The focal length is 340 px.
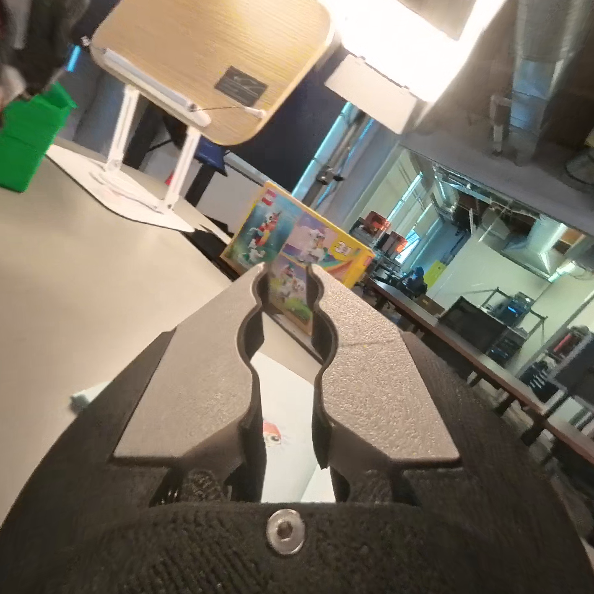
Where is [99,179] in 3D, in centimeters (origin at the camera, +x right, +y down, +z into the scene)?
(-29.9, -17.7, 50.1)

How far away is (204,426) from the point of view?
0.069 metres

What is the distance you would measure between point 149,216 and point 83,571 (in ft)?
1.697

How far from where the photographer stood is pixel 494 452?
6.5cm

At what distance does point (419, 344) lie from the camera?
0.092 metres

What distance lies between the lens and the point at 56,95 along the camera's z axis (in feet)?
1.168

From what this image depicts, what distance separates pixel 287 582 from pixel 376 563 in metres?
0.012

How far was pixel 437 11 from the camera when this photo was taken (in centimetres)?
40.0

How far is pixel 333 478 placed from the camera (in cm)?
22.6

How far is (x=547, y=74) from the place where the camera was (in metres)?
2.738

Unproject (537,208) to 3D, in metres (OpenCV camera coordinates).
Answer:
(2.978, -1.095, 4.280)

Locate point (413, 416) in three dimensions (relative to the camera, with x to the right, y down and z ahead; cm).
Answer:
(2.4, 2.5, 7.2)

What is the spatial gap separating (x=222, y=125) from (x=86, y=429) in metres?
0.462

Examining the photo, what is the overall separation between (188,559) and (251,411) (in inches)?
1.14

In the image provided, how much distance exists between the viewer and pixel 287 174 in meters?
2.225

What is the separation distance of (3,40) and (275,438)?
24.7 centimetres

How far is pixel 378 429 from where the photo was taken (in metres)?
0.069

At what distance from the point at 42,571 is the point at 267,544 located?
0.108ft
